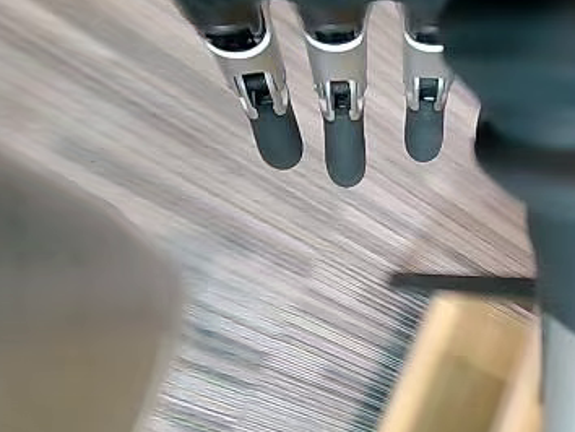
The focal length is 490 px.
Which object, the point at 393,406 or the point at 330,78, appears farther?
the point at 393,406

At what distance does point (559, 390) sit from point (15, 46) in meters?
0.583

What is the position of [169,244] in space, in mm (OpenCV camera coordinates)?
(-123, 32, 563)

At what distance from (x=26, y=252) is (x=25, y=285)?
11 millimetres

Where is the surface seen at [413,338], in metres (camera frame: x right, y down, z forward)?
(0.171, 0.168, 0.644)

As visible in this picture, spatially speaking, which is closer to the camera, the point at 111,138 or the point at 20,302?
the point at 20,302

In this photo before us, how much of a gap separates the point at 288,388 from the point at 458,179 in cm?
37.3

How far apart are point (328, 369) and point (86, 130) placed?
379 millimetres

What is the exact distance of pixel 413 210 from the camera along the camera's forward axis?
0.660 meters

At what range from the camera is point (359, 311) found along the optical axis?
628mm

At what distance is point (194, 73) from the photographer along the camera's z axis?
1.914 feet

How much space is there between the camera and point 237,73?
0.140m

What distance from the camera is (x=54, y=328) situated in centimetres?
17.1

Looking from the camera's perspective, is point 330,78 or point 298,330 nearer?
point 330,78

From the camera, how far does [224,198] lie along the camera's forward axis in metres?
0.585

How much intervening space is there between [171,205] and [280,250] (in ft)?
0.430

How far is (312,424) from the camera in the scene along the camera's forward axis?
0.600 meters

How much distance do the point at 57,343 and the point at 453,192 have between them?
60.3 cm

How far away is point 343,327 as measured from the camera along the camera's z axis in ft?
2.033

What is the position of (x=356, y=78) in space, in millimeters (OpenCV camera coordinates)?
(21, -41, 148)

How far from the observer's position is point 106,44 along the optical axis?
0.558 m
